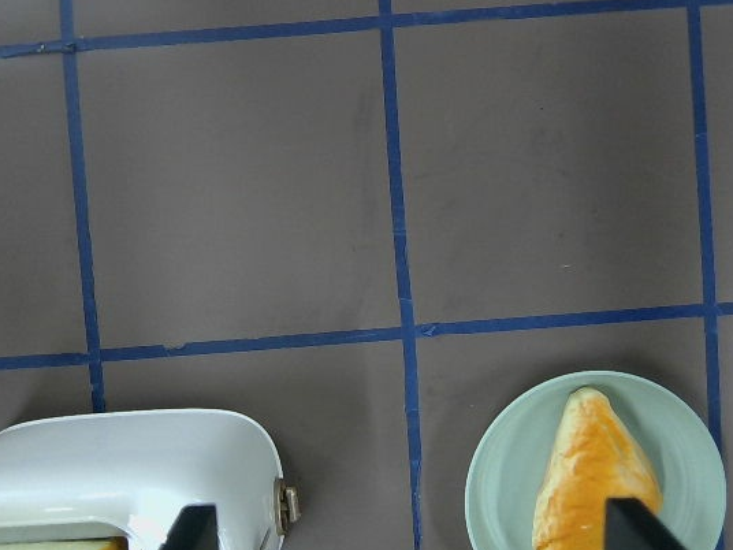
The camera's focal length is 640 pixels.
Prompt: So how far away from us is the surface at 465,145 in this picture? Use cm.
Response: Around 49.4 centimetres.

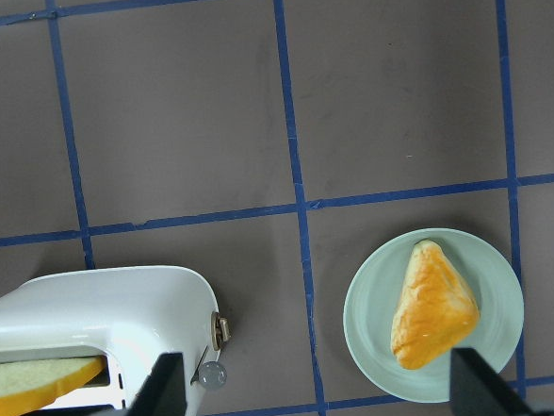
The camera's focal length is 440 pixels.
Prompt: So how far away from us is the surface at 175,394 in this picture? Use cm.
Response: Around 13.4 centimetres.

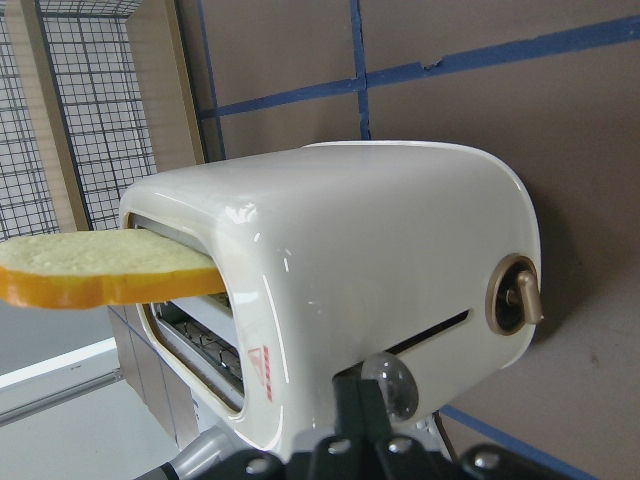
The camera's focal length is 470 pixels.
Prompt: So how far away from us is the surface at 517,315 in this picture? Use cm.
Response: Around 22.4 centimetres.

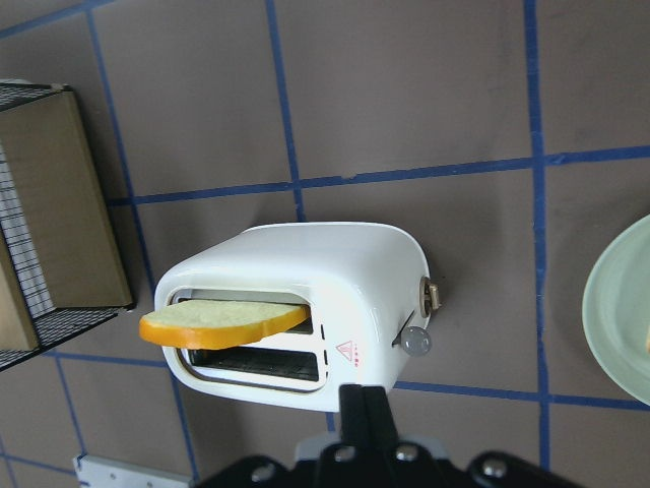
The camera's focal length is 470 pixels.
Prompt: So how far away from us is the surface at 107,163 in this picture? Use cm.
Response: Around 61.9 centimetres.

